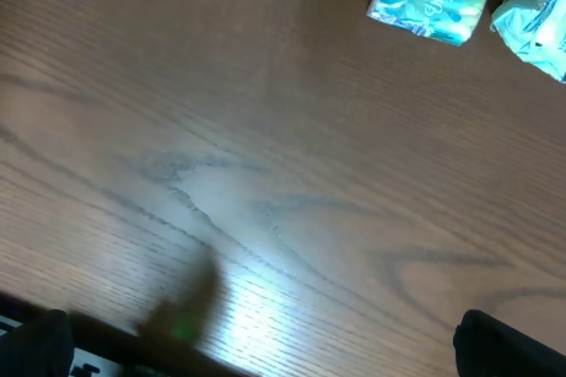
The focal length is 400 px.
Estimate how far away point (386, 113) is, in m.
0.316
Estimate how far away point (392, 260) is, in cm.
34.2
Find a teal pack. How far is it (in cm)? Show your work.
Pixel: (435, 0)
Endpoints: (368, 8), (483, 8)
Size in pixels = 483 - 368 = 115 px
True size: about 7.6 cm
Distance = focal length * true size / size in pixels = 400 * 7.6 / 115 = 26.4 cm
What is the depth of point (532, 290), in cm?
34.2
